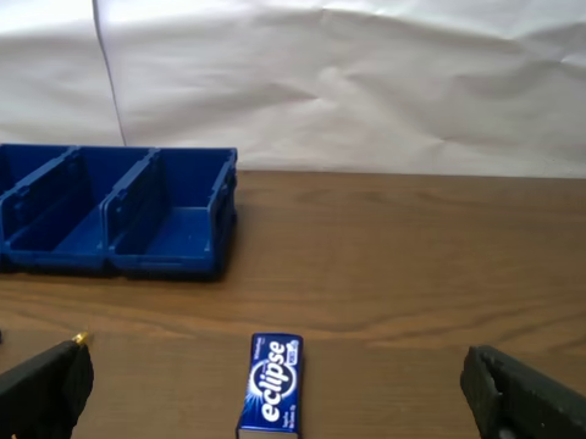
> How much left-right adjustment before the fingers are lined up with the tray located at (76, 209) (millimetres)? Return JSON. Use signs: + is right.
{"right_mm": -248}
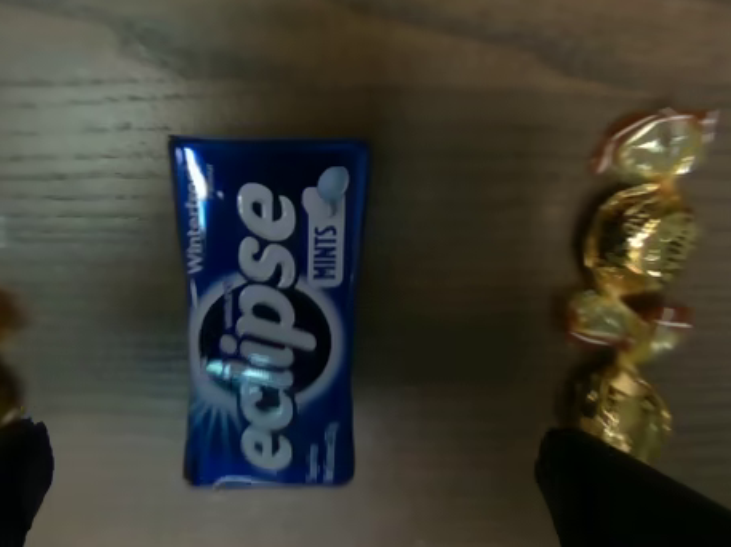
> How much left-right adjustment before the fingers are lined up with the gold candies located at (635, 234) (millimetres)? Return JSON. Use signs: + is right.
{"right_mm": 74}
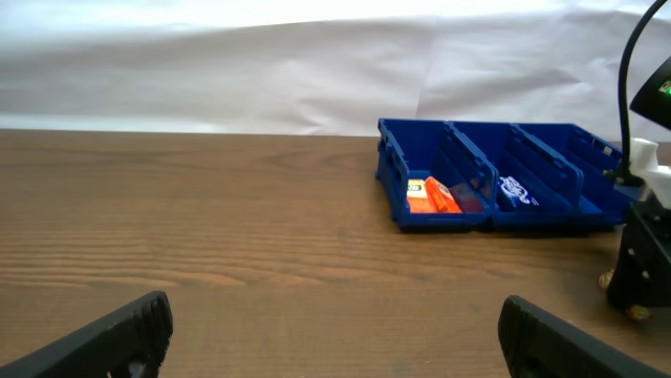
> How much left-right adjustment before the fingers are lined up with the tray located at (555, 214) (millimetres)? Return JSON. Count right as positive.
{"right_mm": 243}
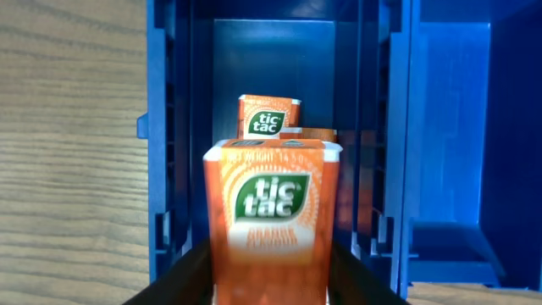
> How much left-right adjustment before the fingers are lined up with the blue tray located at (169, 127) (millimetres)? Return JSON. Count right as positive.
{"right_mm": -40}
